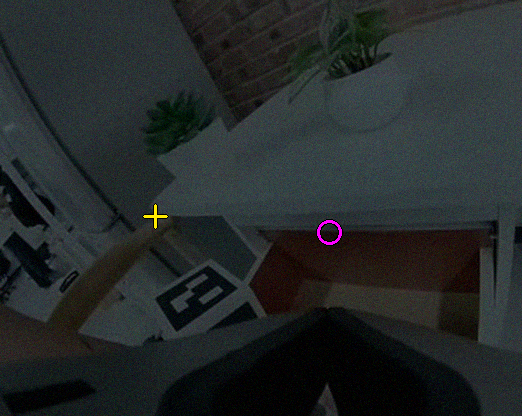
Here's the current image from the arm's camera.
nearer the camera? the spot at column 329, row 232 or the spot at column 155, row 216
the spot at column 329, row 232

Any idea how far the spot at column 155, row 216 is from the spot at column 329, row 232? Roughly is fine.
55 centimetres

